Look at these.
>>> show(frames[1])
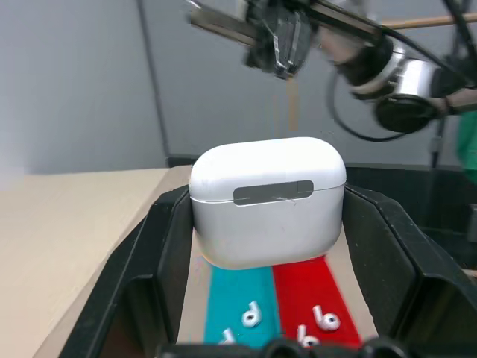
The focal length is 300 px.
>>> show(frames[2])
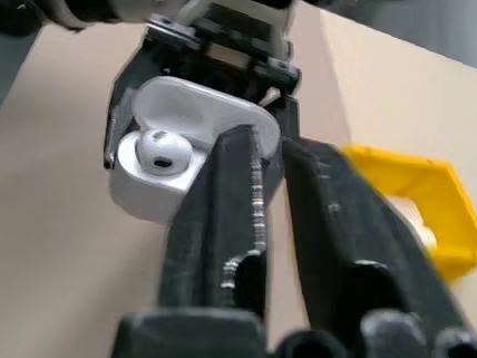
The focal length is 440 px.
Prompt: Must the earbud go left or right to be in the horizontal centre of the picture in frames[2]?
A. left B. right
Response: B.

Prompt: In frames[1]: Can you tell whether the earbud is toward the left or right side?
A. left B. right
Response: B.

